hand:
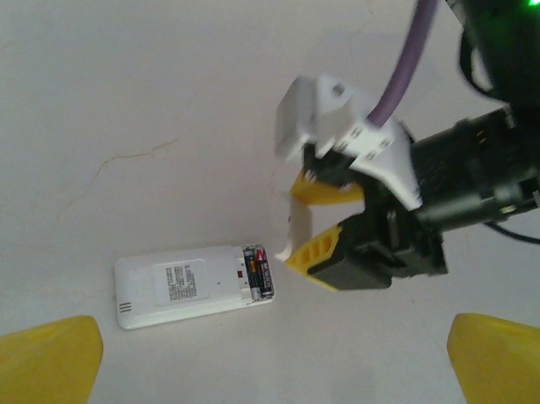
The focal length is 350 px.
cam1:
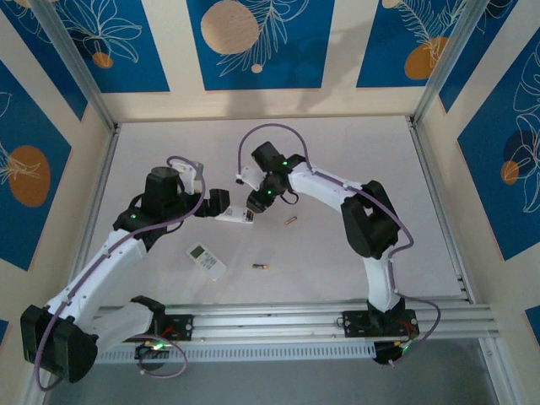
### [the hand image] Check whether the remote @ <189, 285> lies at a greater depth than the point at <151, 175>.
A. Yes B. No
B. No

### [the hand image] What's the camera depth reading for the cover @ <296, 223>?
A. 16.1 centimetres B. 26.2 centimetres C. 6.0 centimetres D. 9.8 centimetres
B. 26.2 centimetres

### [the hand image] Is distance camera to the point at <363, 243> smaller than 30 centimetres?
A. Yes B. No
A. Yes

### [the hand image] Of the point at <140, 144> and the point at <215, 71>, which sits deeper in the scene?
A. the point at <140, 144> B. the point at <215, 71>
B. the point at <215, 71>

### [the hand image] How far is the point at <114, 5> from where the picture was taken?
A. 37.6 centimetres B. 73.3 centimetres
A. 37.6 centimetres

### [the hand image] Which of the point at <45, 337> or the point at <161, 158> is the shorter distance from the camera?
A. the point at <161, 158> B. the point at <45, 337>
B. the point at <45, 337>

